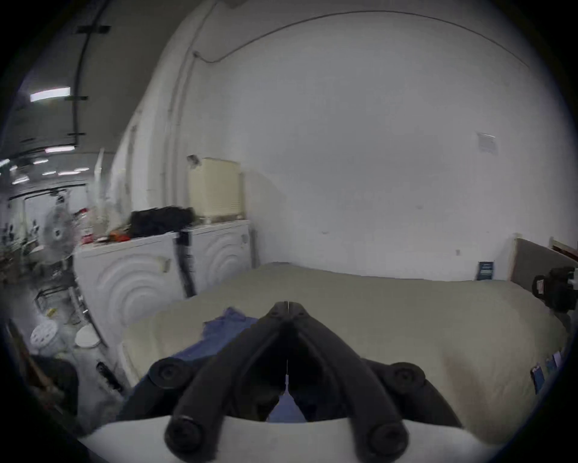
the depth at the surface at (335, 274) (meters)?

1.085m

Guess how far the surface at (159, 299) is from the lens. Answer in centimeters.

66.7cm

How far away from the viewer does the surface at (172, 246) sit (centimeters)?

75.4cm

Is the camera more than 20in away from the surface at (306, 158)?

yes

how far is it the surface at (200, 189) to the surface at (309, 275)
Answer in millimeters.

972mm

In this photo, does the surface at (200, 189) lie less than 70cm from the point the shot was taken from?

no

